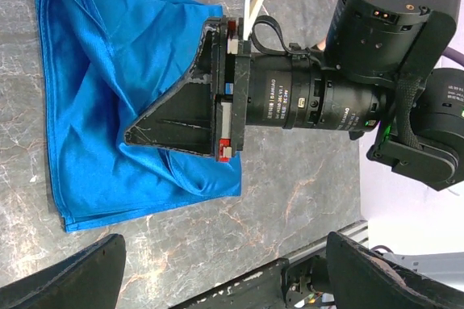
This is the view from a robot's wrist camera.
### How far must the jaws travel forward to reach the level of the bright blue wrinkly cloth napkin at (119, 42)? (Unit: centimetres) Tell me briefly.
25.2 centimeters.

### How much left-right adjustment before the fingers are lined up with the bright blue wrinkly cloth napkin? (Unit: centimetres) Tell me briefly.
Approximately 10.4 centimeters left.

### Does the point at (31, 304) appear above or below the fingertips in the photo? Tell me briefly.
The point at (31, 304) appears below the fingertips in the photo.

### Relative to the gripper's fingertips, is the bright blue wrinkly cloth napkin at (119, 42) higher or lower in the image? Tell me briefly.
The bright blue wrinkly cloth napkin at (119, 42) is higher in the image.

